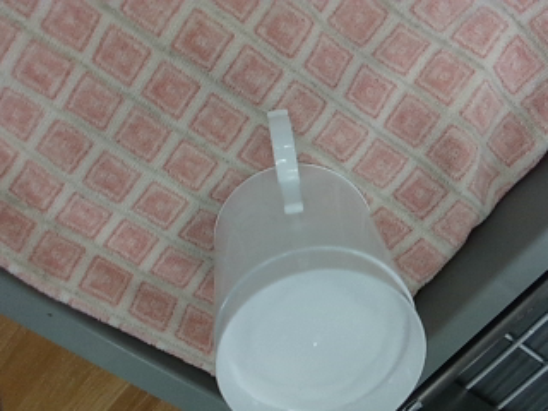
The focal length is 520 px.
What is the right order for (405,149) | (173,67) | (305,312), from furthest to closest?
(405,149), (173,67), (305,312)

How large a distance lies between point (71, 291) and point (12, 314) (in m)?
0.02

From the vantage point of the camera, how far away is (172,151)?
0.700 feet

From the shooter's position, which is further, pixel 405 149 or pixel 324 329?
pixel 405 149

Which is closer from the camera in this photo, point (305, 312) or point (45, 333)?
point (305, 312)

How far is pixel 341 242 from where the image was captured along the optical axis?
0.546 ft

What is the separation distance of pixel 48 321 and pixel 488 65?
0.21 meters

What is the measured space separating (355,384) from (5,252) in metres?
0.14

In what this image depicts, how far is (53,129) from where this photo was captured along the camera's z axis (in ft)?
0.69

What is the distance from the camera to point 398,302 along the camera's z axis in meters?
0.16

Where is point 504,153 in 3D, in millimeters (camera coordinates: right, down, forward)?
(95, -22, 227)

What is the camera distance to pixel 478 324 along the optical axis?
0.753 feet

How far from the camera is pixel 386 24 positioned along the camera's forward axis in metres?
0.20

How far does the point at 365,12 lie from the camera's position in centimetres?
20.3

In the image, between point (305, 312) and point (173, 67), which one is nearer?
point (305, 312)

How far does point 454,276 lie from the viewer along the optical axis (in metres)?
0.24

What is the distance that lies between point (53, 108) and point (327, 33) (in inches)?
4.41

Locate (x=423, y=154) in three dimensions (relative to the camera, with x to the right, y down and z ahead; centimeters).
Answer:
(6.0, -2.1, 22.3)

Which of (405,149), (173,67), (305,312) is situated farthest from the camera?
(405,149)

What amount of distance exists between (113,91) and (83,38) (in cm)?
2.2

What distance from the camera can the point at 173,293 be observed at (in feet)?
0.77

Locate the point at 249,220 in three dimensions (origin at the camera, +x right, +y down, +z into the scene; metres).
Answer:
(-0.012, 0.006, 0.191)

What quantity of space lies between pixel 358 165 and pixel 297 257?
0.251 ft
